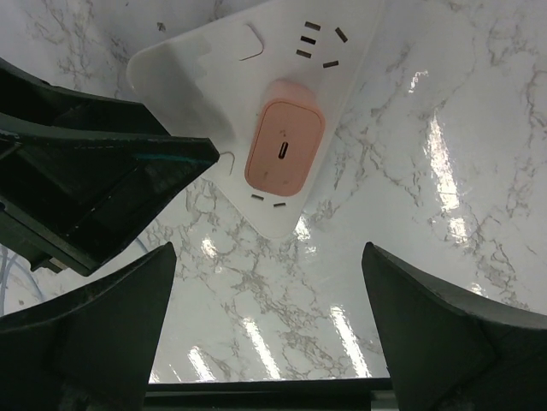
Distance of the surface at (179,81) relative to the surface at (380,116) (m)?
~0.115 m.
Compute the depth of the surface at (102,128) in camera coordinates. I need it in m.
~0.198 m.
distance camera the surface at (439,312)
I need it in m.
~0.082 m.
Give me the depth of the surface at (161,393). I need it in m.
~0.398 m.
